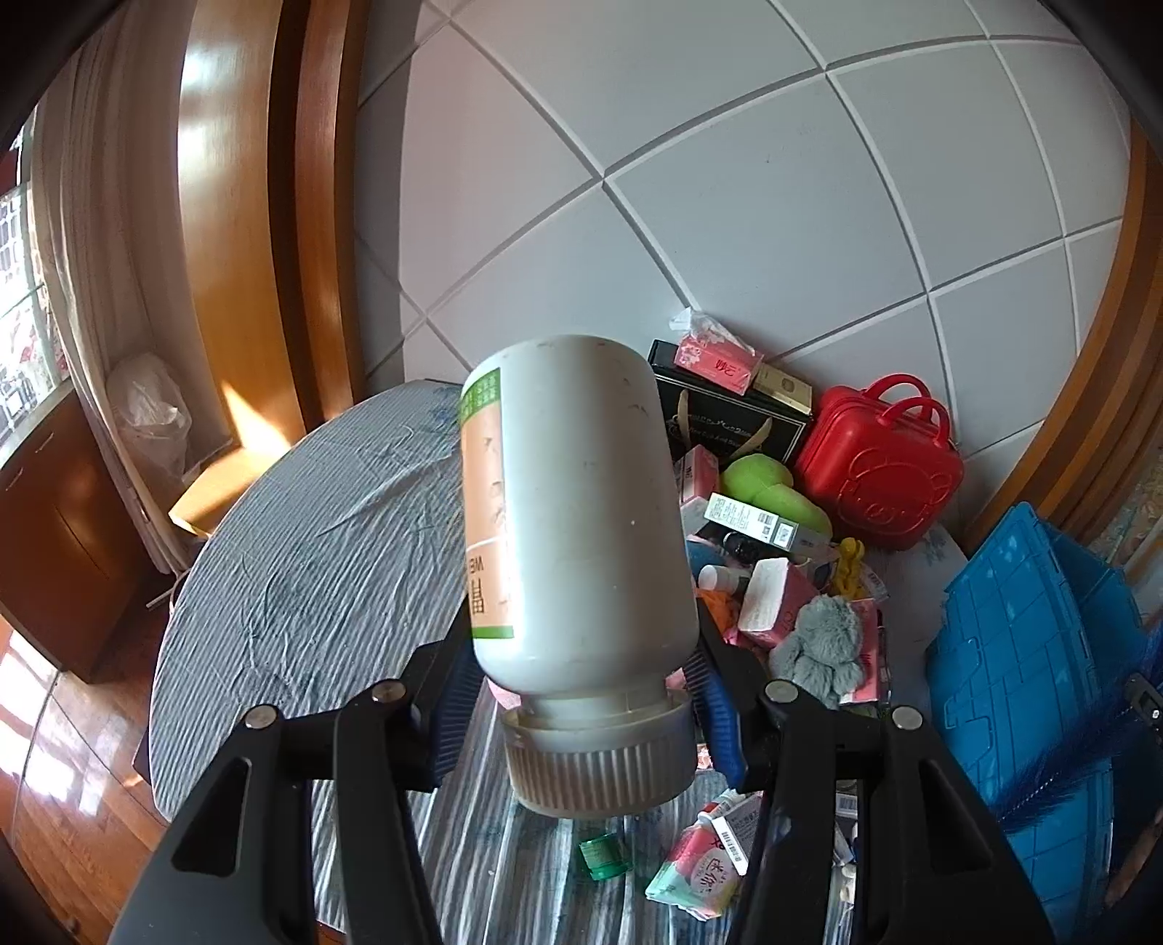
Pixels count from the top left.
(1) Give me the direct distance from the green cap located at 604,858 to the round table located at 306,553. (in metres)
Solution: 0.520 metres
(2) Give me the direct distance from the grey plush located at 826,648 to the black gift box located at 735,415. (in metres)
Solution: 0.391 metres
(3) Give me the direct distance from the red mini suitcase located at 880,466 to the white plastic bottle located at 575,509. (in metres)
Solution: 0.674 metres
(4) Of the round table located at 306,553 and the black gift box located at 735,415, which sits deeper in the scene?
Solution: The black gift box
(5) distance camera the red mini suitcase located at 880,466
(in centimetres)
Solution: 57.5 centimetres
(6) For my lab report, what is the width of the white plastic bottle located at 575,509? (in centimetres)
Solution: 4.7 centimetres
